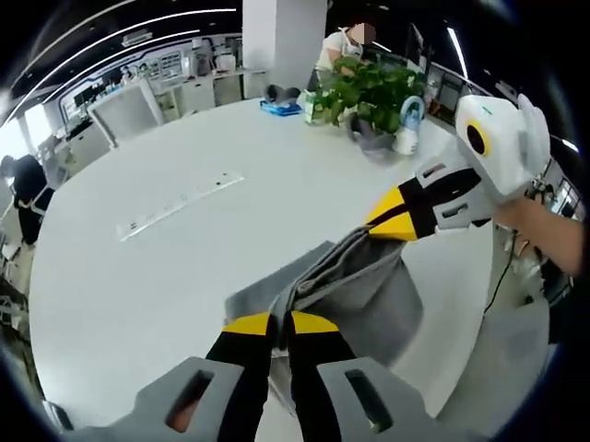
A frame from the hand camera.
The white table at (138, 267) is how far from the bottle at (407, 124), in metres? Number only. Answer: 0.751
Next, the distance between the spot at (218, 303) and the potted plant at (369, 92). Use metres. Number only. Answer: 0.628
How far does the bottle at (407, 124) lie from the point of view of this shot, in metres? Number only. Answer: 0.463
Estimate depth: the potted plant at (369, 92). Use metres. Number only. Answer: 0.442
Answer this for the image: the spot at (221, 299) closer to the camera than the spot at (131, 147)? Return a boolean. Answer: true
